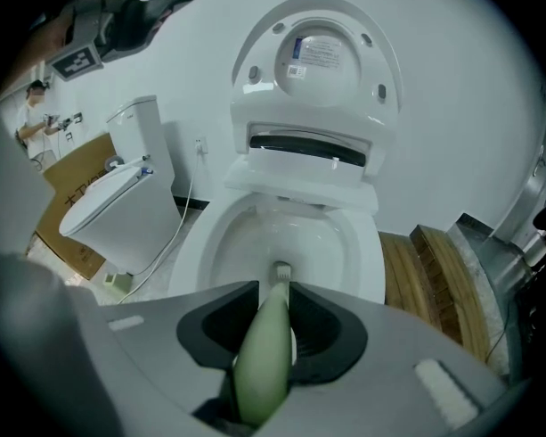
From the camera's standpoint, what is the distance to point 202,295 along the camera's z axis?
73 mm

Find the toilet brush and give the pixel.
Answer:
(263,366)

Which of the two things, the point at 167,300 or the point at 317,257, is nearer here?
the point at 167,300

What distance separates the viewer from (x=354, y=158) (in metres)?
0.275

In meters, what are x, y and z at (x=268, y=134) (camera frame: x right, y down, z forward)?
(-0.012, -0.214, 0.308)

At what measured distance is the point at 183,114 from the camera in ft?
1.494

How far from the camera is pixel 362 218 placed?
287mm

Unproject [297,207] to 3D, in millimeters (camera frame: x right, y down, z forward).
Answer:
(70, -33, 387)

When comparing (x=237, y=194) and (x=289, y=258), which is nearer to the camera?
(x=237, y=194)

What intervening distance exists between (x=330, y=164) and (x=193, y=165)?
68.3 cm

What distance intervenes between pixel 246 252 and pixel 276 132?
338 mm

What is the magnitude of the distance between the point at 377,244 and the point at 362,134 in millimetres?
243

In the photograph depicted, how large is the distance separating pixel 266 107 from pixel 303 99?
124 mm

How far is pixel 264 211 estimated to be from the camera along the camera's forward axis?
0.407 meters

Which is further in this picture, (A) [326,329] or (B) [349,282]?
(B) [349,282]

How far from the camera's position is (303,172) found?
1.015ft

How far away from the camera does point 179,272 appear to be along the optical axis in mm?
182

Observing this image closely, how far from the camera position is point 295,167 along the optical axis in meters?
0.308

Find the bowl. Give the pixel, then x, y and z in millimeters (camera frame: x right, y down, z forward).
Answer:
(201, 250), at (-122, 54, 212)
